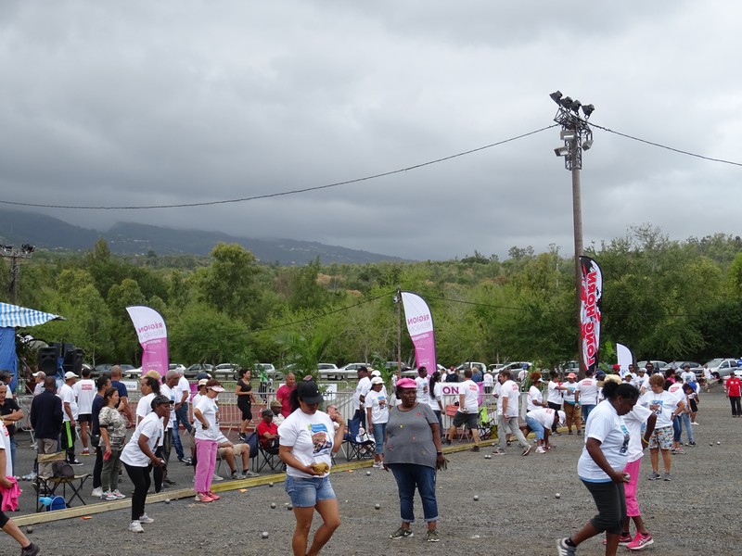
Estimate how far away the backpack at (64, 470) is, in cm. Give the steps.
Edges: (52, 470), (73, 470)
Actual size ~ 28.4 cm
Size in pixels = 73 - 52 = 21 px
Focal length ~ 800 px
Distance = focal length * actual size / size in pixels = 800 * 28.4 / 21 = 1081.9 cm
